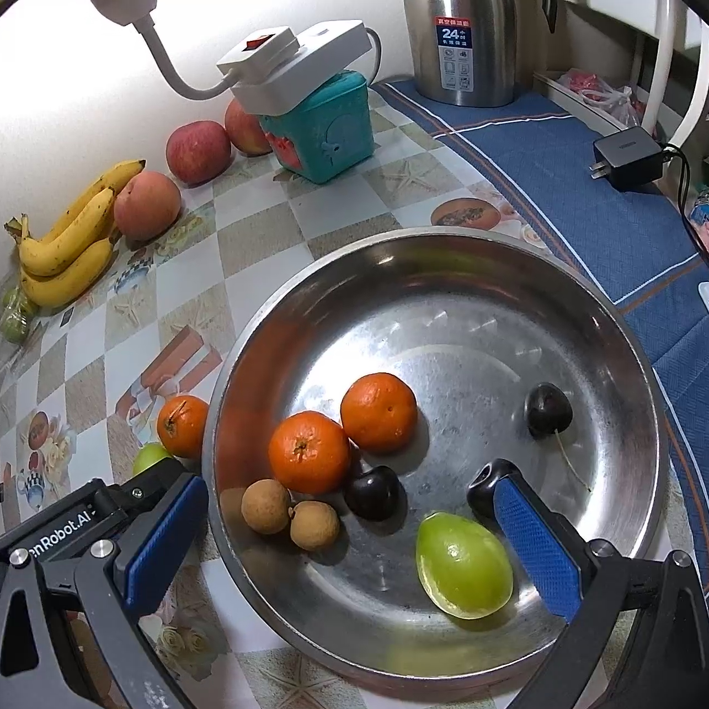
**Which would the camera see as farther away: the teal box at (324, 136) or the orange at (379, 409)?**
teal box

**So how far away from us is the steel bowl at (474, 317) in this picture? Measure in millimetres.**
183

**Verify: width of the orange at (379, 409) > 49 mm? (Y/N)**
N

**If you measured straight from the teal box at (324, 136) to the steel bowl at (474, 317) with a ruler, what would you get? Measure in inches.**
6.9

